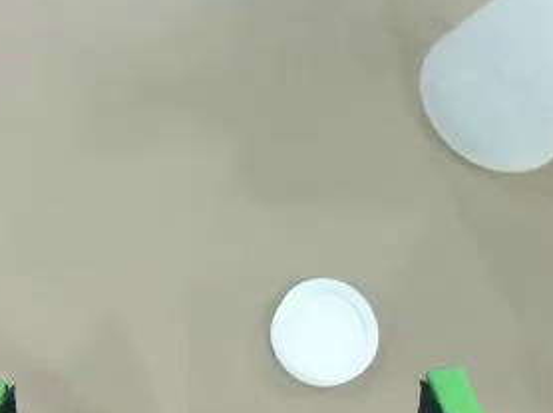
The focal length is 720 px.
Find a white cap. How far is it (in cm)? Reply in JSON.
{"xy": [323, 324], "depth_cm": 35.1}
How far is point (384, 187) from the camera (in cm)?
40.3
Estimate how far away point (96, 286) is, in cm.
34.8
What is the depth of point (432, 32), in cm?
46.7
